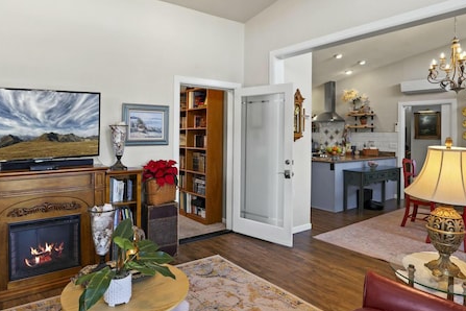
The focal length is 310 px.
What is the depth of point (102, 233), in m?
2.12
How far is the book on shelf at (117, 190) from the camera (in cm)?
330.7
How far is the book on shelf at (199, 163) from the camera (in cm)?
506.4
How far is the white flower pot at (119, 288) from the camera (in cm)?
167.4
